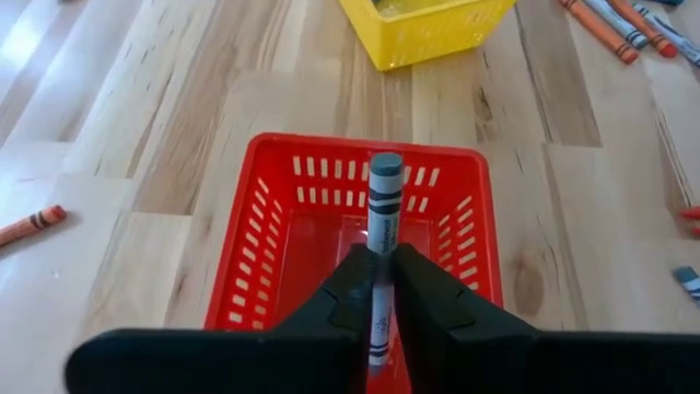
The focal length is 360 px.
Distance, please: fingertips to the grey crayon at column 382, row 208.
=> The fingertips are 0.024 m from the grey crayon at column 382, row 208.
